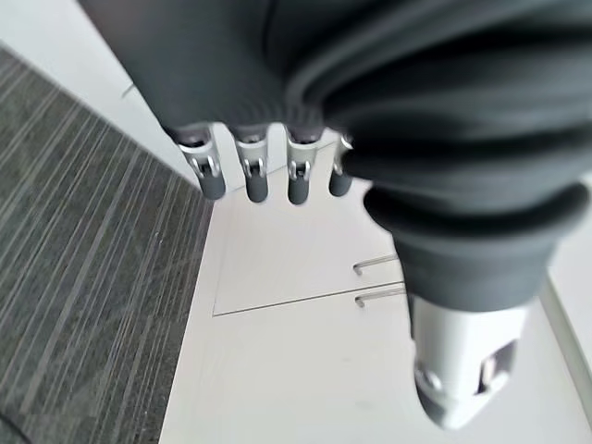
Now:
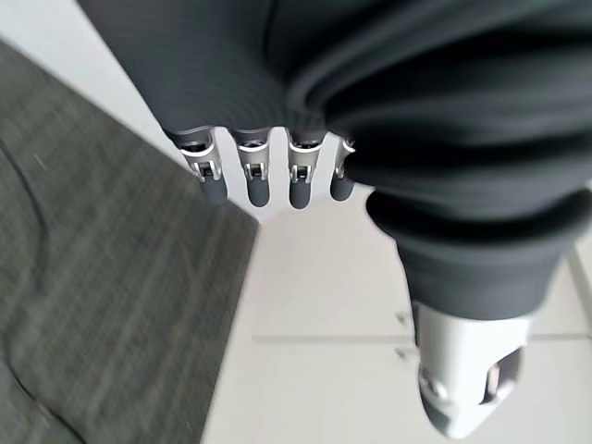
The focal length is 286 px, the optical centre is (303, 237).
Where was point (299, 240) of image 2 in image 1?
[257, 215]
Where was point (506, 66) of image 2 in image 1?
on the gripper
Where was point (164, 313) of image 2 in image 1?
[111, 291]
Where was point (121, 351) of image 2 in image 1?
[61, 331]
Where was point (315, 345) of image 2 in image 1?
[279, 311]
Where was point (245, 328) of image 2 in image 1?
[204, 309]
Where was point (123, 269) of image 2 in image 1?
[60, 242]
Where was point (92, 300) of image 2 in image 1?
[23, 274]
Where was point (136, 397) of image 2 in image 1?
[82, 381]
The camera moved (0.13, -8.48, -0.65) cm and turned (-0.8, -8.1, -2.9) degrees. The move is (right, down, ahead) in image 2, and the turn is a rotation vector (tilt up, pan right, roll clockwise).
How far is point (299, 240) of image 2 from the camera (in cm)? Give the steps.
In image 1: (257, 215)
Lens distortion: small
Without the rotation = (257, 215) rotated by (0.8, 8.1, 2.9) degrees = (299, 210)
Shift in y = 210 - 240 = -30 px
Pixels from centre = 210 - 237 = -27 px
Depth = (focal length * move down - pixels from centre * move ahead) / shift = (286 * (-8.48) - (-27) * (-0.65)) / (-30) = (-2425.28 - 17.55) / (-30) = -2442.83 / (-30) = 81.4 cm
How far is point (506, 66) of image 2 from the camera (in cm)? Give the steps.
In image 1: it moves with the camera, so can't triangulate
Depth by eye ~ 4.0 cm
